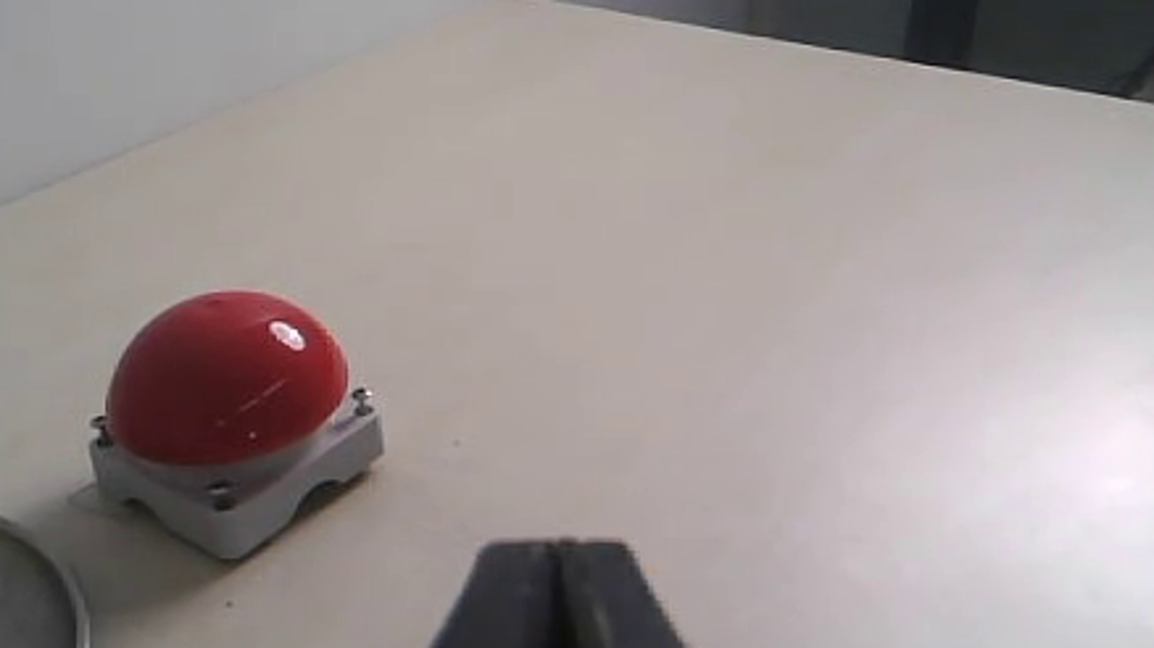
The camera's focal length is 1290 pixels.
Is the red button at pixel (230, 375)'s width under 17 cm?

yes

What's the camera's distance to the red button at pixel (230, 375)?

I'd say 481 mm.

